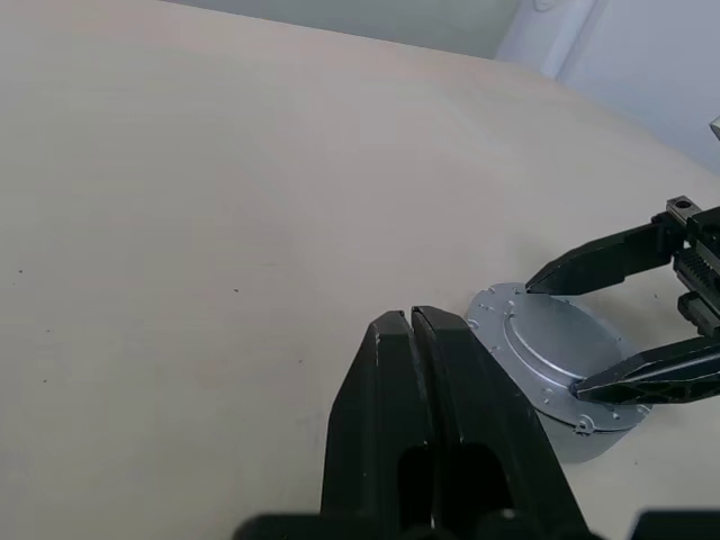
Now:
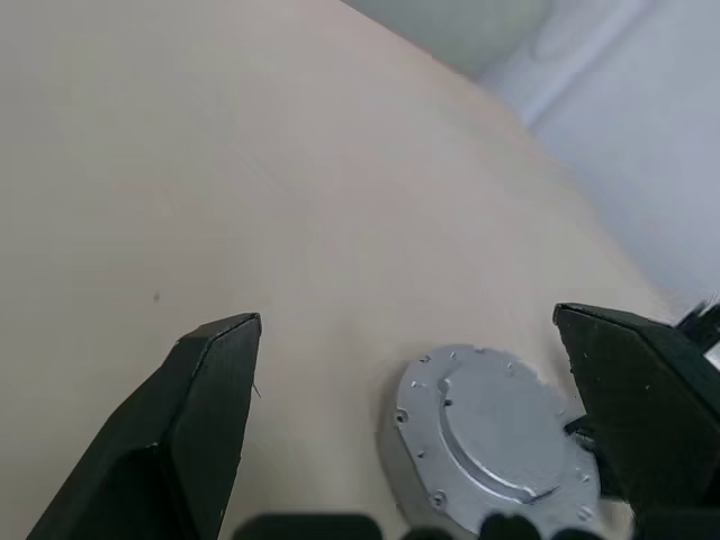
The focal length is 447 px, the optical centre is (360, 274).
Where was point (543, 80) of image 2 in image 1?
[556, 29]
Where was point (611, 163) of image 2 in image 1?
[654, 82]
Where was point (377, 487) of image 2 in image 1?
hidden
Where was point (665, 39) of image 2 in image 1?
out of view
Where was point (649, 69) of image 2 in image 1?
out of view
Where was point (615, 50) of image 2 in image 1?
out of view
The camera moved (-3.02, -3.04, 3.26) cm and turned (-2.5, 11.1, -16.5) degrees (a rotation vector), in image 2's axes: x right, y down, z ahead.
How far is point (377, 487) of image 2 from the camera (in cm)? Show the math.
Match in image 1: hidden, so can't triangulate
Estimated depth ≈ 17.1 cm
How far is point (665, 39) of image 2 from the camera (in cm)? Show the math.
Match in image 1: out of view, so can't triangulate
Estimated depth ≈ 85.6 cm
